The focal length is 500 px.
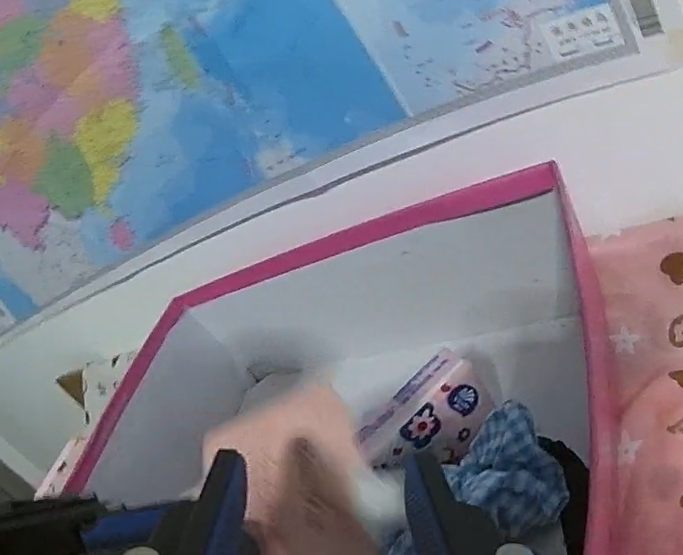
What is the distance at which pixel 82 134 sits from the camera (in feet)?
1.141

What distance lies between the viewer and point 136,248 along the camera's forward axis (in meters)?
0.416

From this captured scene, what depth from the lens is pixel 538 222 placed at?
24.5 centimetres

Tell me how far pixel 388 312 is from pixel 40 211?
1.165 ft

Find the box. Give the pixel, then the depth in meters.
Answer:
(365,229), 0.283 meters

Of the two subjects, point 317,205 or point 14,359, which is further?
point 14,359

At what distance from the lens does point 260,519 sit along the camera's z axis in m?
0.139

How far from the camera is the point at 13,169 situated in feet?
1.313

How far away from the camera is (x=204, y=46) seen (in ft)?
0.895

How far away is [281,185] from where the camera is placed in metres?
0.326

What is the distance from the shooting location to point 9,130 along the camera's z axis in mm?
368

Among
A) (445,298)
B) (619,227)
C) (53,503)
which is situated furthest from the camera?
(445,298)

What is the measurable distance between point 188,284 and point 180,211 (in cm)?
8.1

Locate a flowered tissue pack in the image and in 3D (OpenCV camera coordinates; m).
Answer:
(426, 415), at (0.041, 0.064, 0.226)

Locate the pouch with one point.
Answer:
(293, 503)

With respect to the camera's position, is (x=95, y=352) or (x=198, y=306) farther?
(x=95, y=352)

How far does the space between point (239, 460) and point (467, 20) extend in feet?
0.739

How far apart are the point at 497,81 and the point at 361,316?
17.4 cm

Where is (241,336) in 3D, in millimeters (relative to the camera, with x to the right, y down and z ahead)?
(-78, 46, 384)

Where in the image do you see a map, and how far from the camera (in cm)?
[179,34], 27.1 cm

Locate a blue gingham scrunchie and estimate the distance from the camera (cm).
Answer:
(512, 470), 15.4 cm

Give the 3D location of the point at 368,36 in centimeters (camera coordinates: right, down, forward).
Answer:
(1.5, -12.9, 24.4)
